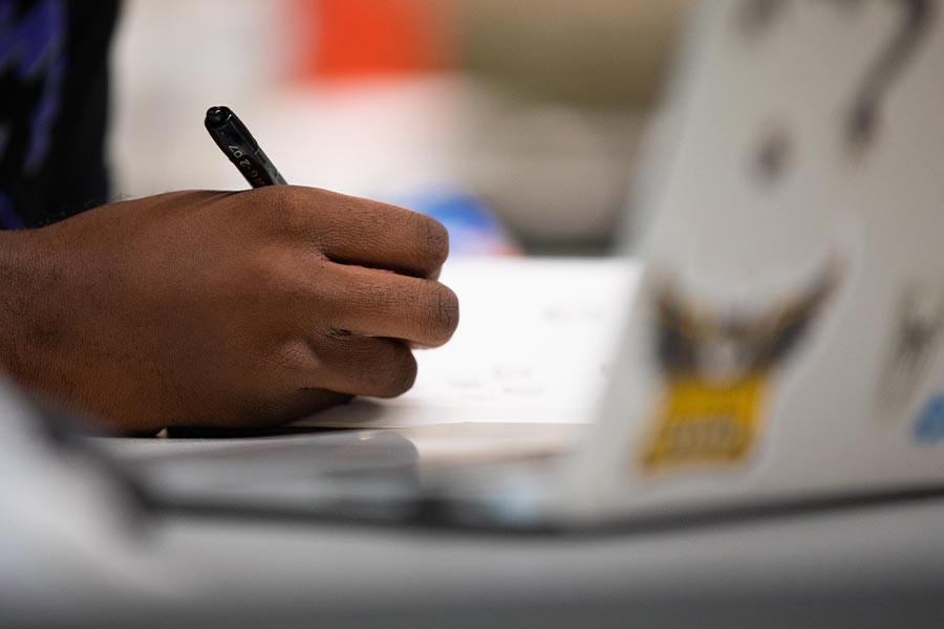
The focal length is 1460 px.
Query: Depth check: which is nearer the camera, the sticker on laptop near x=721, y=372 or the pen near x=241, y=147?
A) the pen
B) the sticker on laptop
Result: B) the sticker on laptop
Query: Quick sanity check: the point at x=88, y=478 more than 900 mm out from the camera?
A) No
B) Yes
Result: A) No
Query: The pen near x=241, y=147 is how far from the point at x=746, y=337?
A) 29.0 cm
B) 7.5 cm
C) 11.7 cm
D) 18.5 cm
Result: A) 29.0 cm
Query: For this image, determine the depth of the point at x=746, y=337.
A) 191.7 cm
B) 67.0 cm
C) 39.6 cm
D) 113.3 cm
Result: C) 39.6 cm
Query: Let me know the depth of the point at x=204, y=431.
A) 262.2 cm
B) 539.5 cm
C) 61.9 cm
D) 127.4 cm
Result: C) 61.9 cm
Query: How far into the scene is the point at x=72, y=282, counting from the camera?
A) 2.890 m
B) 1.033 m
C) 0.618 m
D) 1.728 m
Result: C) 0.618 m
